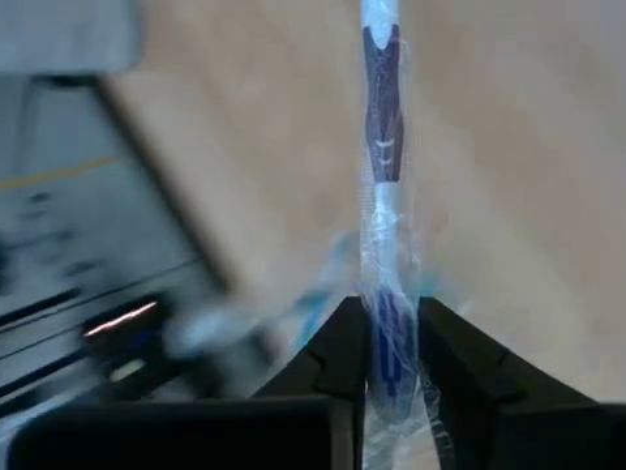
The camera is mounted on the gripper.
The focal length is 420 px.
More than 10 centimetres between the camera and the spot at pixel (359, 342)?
No
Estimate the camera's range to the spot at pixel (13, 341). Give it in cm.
254
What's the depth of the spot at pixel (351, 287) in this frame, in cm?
36
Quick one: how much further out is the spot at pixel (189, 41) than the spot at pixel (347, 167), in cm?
8
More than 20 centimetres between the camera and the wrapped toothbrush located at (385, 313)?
No
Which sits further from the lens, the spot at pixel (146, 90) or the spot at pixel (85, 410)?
spot at pixel (146, 90)
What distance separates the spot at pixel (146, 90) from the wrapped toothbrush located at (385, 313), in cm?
47
